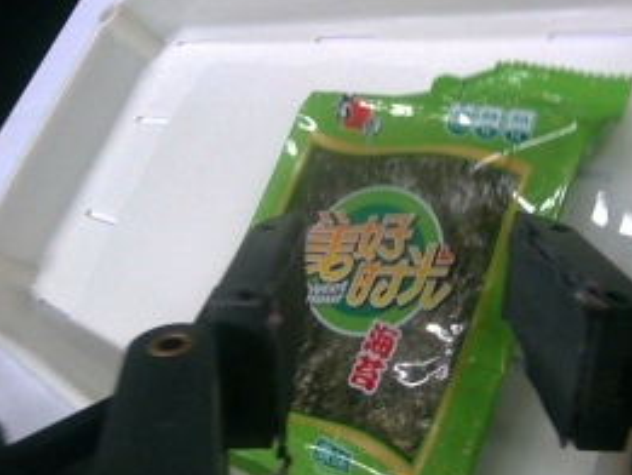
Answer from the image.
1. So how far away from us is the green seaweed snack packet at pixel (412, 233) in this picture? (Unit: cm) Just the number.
16.5
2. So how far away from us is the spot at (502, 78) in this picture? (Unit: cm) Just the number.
17.1
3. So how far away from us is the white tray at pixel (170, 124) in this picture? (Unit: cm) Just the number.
30.5
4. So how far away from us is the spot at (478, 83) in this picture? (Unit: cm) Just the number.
17.4
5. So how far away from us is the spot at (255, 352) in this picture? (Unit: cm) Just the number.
7.6
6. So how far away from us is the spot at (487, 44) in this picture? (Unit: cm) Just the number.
20.3
